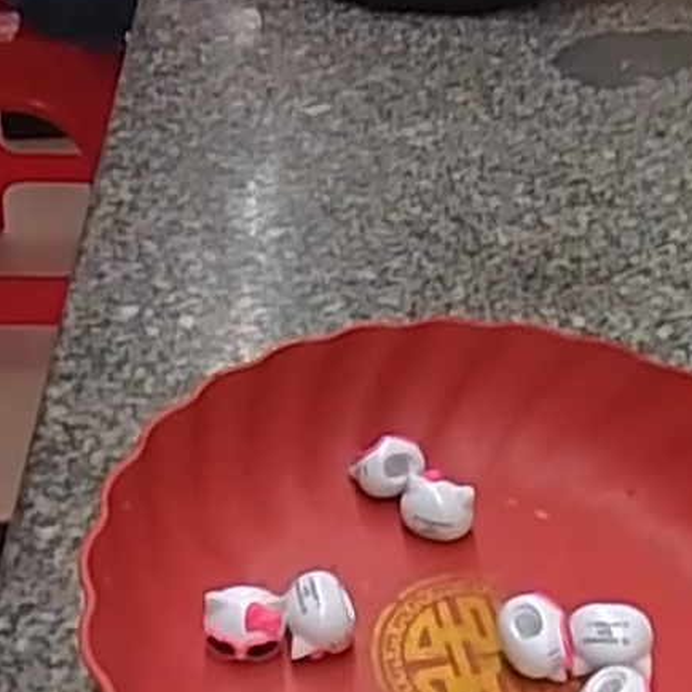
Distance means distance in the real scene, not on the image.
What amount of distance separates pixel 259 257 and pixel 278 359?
6.27 inches

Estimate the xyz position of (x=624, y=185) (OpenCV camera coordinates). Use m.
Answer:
(0.161, -0.093, 0.664)

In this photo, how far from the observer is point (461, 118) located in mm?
732

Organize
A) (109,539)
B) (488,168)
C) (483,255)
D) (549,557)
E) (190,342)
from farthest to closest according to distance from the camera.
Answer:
(488,168) → (483,255) → (190,342) → (549,557) → (109,539)

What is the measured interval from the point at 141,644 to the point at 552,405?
0.609ft

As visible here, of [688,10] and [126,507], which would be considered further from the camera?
[688,10]

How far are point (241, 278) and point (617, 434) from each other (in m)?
0.208

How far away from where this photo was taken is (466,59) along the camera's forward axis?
815mm

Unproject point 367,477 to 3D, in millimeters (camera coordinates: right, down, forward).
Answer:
(8, 48, 422)

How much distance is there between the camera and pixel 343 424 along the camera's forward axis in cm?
44.2

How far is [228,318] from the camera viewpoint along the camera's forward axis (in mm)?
532

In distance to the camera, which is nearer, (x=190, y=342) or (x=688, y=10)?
(x=190, y=342)

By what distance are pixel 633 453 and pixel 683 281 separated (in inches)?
6.79

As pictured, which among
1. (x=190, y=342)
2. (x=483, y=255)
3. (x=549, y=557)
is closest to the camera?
(x=549, y=557)

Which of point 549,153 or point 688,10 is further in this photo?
point 688,10

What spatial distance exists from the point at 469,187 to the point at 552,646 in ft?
1.133

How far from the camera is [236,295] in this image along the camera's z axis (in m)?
0.546

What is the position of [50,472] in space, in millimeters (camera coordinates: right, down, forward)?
(-114, 49, 440)

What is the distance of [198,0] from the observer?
895 mm

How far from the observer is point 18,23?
5.216 feet

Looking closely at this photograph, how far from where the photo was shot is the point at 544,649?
35.7 cm

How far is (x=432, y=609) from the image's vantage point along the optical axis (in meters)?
0.387

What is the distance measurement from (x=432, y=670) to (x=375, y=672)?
0.018 meters
